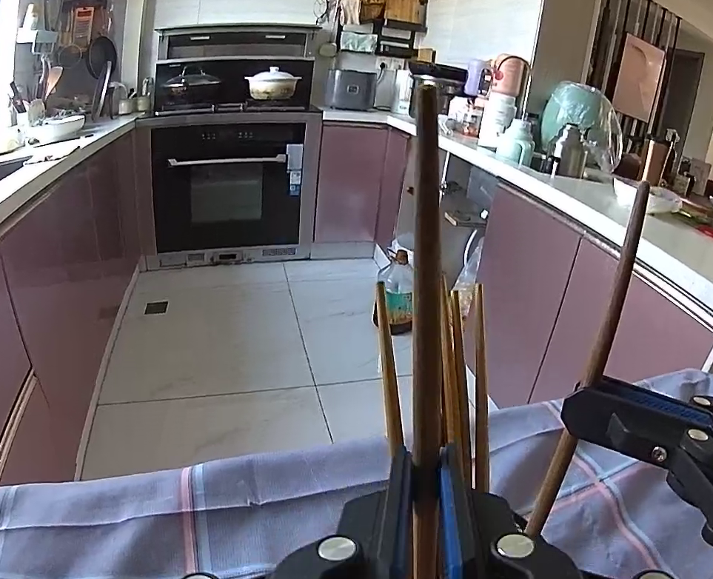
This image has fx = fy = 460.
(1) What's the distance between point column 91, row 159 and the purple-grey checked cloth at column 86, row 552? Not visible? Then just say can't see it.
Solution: 1.47 meters.
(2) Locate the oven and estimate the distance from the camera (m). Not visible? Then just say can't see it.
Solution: column 229, row 189, 2.19 meters
